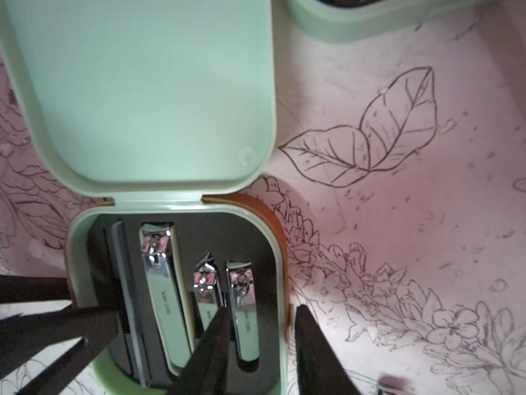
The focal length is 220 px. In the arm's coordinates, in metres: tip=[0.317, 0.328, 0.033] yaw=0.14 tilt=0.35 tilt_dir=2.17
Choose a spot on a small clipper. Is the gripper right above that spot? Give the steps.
Small clipper: pixel (242, 307)
Going straight down, the gripper lands at: (266, 305)
Gap right in the image ≈ -0.011 m
Gap up in the image ≈ -0.001 m
Image right, in the arm's axes = (cos(yaw), sin(yaw)) = (cos(0.14), sin(0.14)) = (0.990, 0.140)
Image up, in the arm's axes = (-sin(yaw), cos(yaw)) = (-0.140, 0.990)
Move = gap right × image right + gap up × image up = -0.011 × (0.990, 0.140) + (-0.001) × (-0.140, 0.990) = (-0.011, -0.003) m
New position = tip + move = (0.317, 0.328) + (-0.011, -0.003) = (0.306, 0.325) m
Distance to move = √((-0.011)² + (-0.003)²) = 0.011 m
Lined up (within 0.02 m)? 0.011 < 0.02, so yes
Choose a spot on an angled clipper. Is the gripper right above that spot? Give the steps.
Angled clipper: pixel (206, 284)
Going straight down, the gripper lands at: (266, 305)
Gap right in the image ≈ -0.028 m
Gap up in the image ≈ 0.009 m
Image right, in the arm's axes = (cos(yaw), sin(yaw)) = (cos(0.14), sin(0.14)) = (0.990, 0.140)
Image up, in the arm's axes = (-sin(yaw), cos(yaw)) = (-0.140, 0.990)
Move = gap right × image right + gap up × image up = -0.028 × (0.990, 0.140) + 0.009 × (-0.140, 0.990) = (-0.029, 0.005) m
New position = tip + move = (0.317, 0.328) + (-0.029, 0.005) = (0.288, 0.333) m
Distance to move = √((-0.029)² + 0.005²) = 0.029 m
Lined up (within 0.02 m)? 0.029 ≥ 0.02, so no
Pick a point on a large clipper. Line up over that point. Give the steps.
Large clipper: pixel (162, 291)
Going straight down, the gripper lands at: (266, 305)
Gap right in the image ≈ -0.051 m
Gap up in the image ≈ 0.004 m
Image right, in the arm's axes = (cos(yaw), sin(yaw)) = (cos(0.14), sin(0.14)) = (0.990, 0.140)
Image up, in the arm's axes = (-sin(yaw), cos(yaw)) = (-0.140, 0.990)
Move = gap right × image right + gap up × image up = -0.051 × (0.990, 0.140) + 0.004 × (-0.140, 0.990) = (-0.051, -0.003) m
New position = tip + move = (0.317, 0.328) + (-0.051, -0.003) = (0.266, 0.325) m
Distance to move = √((-0.051)² + (-0.003)²) = 0.051 m
Lined up before the move (within 0.02 m)? 0.051 ≥ 0.02, so no
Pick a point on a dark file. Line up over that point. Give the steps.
Dark file: pixel (130, 301)
Going straight down, the gripper lands at: (266, 305)
Gap right in the image ≈ -0.071 m
Gap up in the image ≈ -0.004 m
Image right, in the arm's axes = (cos(yaw), sin(yaw)) = (cos(0.14), sin(0.14)) = (0.990, 0.140)
Image up, in the arm's axes = (-sin(yaw), cos(yaw)) = (-0.140, 0.990)
Move = gap right × image right + gap up × image up = -0.071 × (0.990, 0.140) + (-0.004) × (-0.140, 0.990) = (-0.070, -0.014) m
New position = tip + move = (0.317, 0.328) + (-0.070, -0.014) = (0.247, 0.314) m
Distance to move = √((-0.070)² + (-0.014)²) = 0.071 m
Lined up before the move (within 0.02 m)? 0.071 ≥ 0.02, so no
